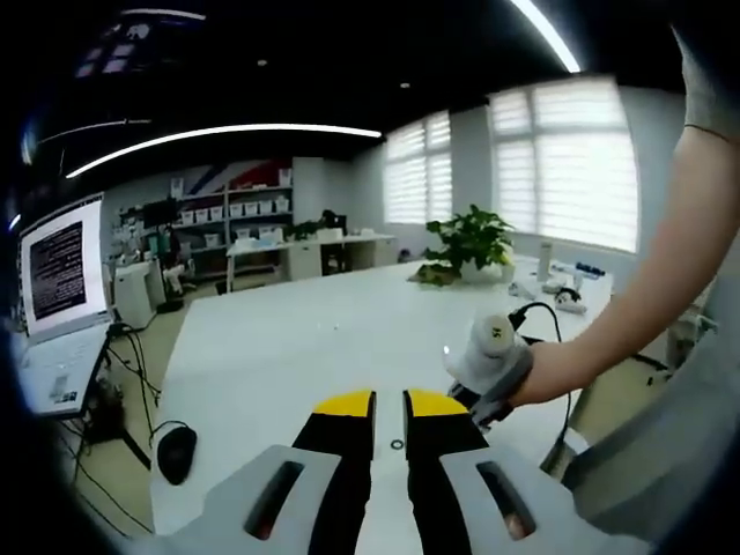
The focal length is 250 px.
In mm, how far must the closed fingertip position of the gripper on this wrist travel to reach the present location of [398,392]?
329

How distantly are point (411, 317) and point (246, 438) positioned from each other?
0.569 meters

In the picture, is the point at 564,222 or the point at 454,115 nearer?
the point at 564,222

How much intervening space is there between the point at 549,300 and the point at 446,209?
111.42 inches

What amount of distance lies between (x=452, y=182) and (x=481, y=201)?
23.52 inches

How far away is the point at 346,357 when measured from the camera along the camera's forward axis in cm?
53.0

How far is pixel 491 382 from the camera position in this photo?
19.0 cm

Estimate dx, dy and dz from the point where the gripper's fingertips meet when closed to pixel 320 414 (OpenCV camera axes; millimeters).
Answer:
(-23, 1, -42)

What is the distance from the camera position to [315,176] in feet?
17.559

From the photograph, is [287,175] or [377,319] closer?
[377,319]

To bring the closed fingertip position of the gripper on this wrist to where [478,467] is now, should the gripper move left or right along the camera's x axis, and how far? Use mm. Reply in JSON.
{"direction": "right", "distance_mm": 29}

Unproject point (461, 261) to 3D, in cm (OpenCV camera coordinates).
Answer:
(32.2, -8.7, 101.5)

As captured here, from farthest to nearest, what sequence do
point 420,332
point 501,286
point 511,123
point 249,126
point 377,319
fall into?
point 249,126
point 511,123
point 501,286
point 377,319
point 420,332

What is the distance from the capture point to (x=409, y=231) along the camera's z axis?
13.708 feet

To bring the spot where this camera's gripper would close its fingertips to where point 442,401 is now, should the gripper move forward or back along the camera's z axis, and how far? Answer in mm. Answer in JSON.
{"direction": "back", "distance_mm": 35}

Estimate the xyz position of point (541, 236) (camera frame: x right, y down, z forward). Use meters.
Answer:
(1.642, -0.485, 2.192)

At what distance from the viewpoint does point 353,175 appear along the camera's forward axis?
222.80 inches

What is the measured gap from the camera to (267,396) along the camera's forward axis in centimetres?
38.4

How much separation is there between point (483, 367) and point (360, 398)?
0.438ft

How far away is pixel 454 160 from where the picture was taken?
302.3 centimetres

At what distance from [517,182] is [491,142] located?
2.047ft

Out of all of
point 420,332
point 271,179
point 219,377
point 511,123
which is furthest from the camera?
point 271,179

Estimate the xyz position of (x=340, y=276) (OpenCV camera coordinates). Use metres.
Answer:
(-0.242, -0.028, 1.260)

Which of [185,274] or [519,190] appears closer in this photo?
[519,190]

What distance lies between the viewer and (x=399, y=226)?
4416 mm

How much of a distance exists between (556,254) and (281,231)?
3.503 metres

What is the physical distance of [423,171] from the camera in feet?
12.158
